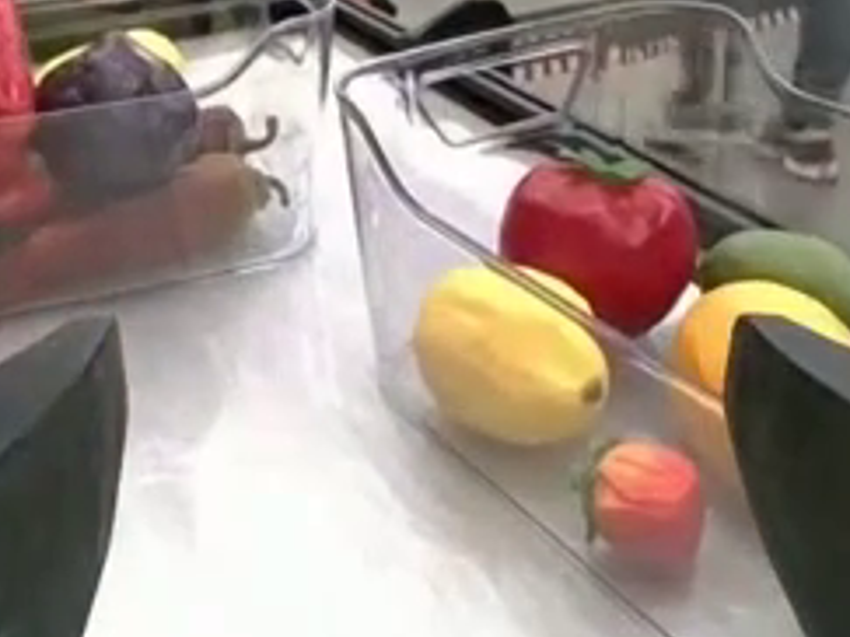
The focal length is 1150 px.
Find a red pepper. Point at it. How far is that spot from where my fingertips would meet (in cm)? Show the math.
Where the fingertips would meet: pixel (423, 374), depth ≈ 10.9 cm
Red pepper: pixel (638, 484), depth ≈ 32.1 cm
Ahead = object depth − fingertip depth = 32.1 − 10.9 = 21.2 cm
Right of the fingertips ≈ 8.1 cm
Down from the fingertips ≈ 6.7 cm
Total distance = √(ahead² + right² + down²) = √(21.2² + 8.1² + 6.7²) = 23.7 cm
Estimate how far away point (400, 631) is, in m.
0.308
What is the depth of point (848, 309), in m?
0.384
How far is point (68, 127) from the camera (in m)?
0.433
